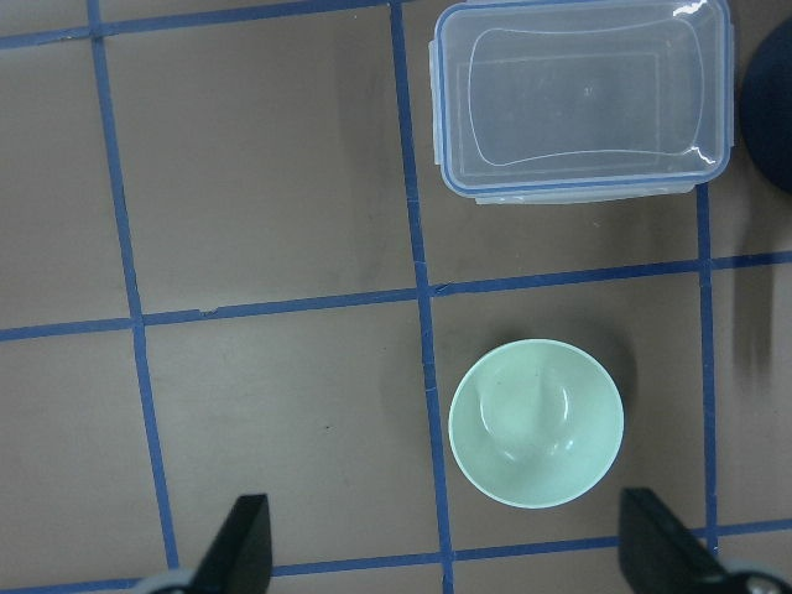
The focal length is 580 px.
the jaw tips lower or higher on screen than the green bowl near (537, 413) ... lower
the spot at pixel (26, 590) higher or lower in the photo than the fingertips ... lower
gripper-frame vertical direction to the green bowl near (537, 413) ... down
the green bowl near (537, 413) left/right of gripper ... right
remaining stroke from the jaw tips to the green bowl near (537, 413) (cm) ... 33.0
